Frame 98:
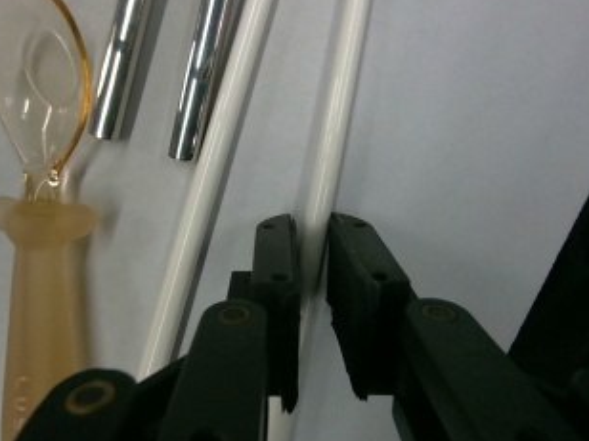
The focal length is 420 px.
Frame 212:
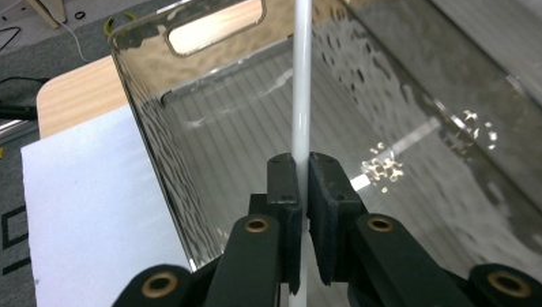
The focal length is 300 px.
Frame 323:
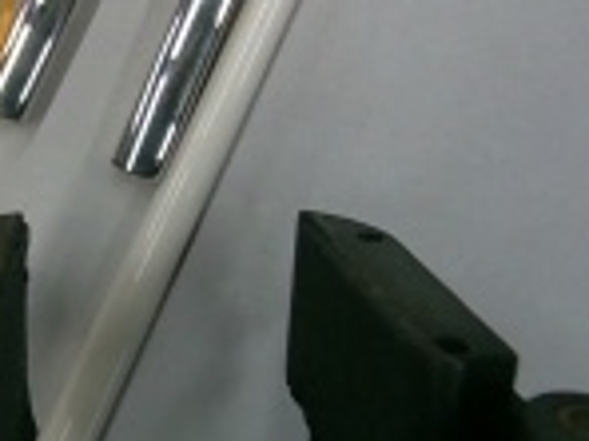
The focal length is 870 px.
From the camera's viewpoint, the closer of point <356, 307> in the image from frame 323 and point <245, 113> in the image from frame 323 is point <356, 307> in the image from frame 323.
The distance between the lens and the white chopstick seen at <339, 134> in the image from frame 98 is 105 millimetres.
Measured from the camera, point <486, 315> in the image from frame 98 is 114 millimetres away.
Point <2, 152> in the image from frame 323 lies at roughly 114 millimetres from the camera.
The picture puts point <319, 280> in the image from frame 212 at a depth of 194 millimetres.
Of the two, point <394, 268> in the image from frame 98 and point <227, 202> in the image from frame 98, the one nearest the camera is point <394, 268> in the image from frame 98.
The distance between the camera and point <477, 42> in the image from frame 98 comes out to 102 millimetres.
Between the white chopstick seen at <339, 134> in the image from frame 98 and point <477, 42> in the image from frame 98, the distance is 39 millimetres.
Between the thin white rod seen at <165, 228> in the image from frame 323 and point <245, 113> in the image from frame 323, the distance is 19 millimetres.
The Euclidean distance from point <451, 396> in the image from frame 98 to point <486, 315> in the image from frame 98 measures 69 millimetres.
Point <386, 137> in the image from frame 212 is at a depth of 224 millimetres.
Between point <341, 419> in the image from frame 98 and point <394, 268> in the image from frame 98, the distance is 66 millimetres.
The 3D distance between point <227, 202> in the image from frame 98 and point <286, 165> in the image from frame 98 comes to 18 millimetres.
